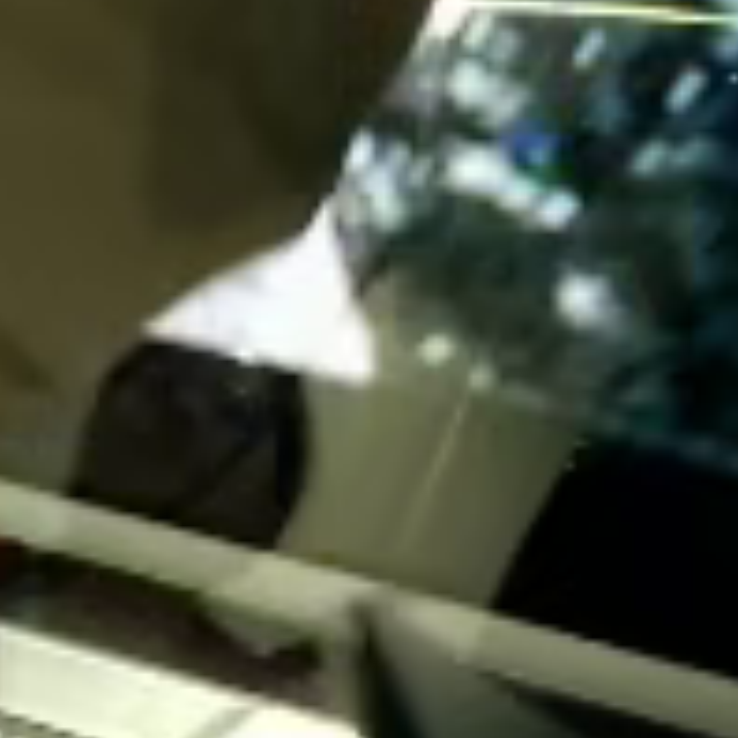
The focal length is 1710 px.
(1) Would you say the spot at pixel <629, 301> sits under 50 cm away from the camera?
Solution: yes
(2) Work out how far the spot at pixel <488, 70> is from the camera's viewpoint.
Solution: 21.1 cm
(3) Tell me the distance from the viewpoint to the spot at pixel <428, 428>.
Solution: 25.4 cm
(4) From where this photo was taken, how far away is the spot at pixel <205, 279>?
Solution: 24.4 cm
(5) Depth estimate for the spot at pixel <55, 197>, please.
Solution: 23.7 cm
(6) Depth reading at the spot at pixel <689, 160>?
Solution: 21.2 cm
